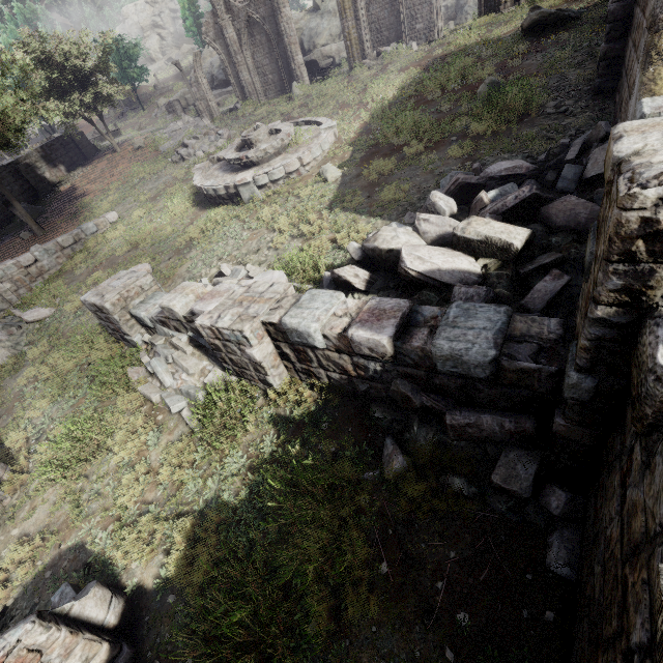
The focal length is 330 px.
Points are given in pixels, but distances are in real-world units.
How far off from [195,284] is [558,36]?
46.4 feet

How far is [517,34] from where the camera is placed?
505 inches

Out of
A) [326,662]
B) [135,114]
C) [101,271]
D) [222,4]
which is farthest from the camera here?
[135,114]

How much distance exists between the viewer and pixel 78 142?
90.4 ft

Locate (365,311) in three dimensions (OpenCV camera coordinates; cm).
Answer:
(45, -27, 447)

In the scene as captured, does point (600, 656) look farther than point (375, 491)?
No

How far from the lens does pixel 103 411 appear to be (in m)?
7.50

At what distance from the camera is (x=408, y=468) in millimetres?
4293

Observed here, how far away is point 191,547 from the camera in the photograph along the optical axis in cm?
482

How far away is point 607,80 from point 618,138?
845 centimetres

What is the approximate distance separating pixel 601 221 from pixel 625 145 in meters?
0.57

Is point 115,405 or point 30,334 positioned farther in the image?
point 30,334

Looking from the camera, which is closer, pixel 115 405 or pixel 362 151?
pixel 115 405

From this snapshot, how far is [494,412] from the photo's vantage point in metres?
3.91

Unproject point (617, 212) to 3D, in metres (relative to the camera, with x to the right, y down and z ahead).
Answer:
(1.61, -0.67, 1.86)

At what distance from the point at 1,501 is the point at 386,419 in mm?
7590

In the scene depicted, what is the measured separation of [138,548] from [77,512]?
174 centimetres

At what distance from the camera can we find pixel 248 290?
5.96m

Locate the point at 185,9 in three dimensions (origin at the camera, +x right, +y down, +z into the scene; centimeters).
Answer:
(-2047, -4524, 4662)

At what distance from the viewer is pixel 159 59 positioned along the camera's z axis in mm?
72250

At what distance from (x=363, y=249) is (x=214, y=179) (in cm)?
961

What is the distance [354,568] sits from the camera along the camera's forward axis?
364cm

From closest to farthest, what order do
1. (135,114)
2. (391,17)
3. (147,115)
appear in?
(391,17), (147,115), (135,114)
